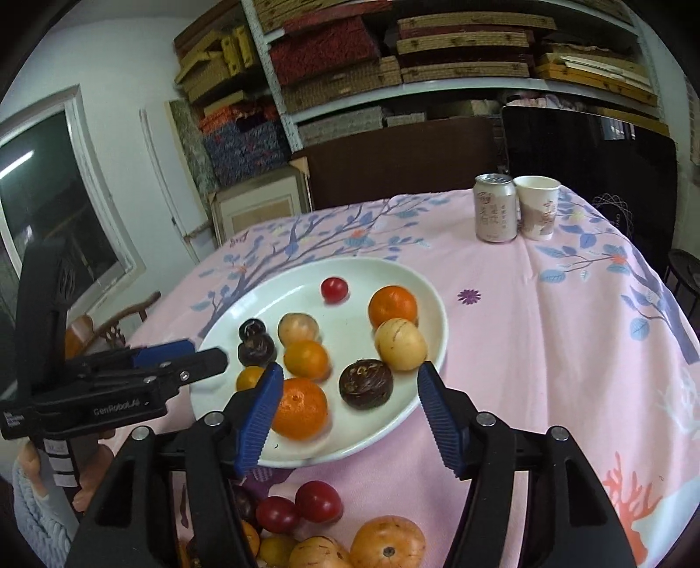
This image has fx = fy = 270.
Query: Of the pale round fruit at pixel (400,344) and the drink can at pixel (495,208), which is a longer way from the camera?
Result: the drink can
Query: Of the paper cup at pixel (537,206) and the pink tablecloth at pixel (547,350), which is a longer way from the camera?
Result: the paper cup
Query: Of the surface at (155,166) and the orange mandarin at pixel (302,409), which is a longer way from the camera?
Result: the surface at (155,166)
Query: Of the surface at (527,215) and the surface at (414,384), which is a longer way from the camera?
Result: the surface at (527,215)
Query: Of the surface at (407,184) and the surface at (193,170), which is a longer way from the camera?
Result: the surface at (193,170)
